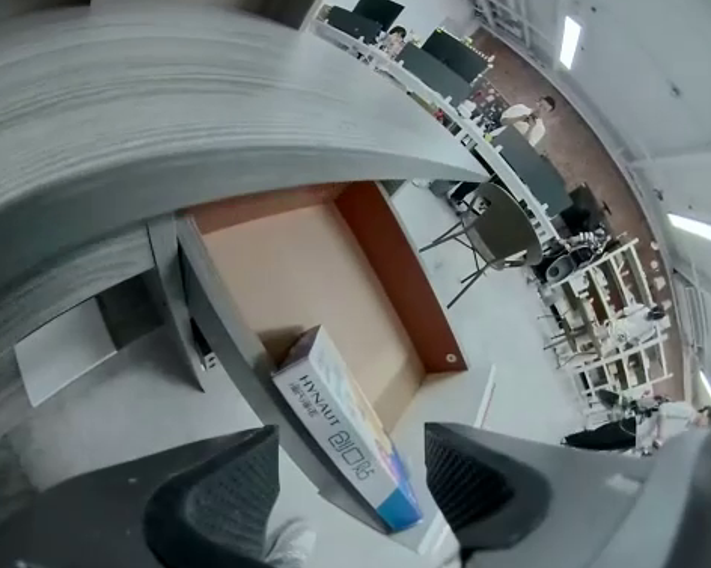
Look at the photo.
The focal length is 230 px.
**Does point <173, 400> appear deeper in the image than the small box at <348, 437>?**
Yep.

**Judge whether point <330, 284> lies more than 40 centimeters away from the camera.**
Nope.

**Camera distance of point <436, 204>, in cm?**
229.5 centimeters or so.

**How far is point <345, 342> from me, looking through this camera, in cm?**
20.4 centimeters.

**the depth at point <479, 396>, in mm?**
193 millimeters from the camera.

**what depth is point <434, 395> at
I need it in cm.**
Looks like 22.7 centimeters.

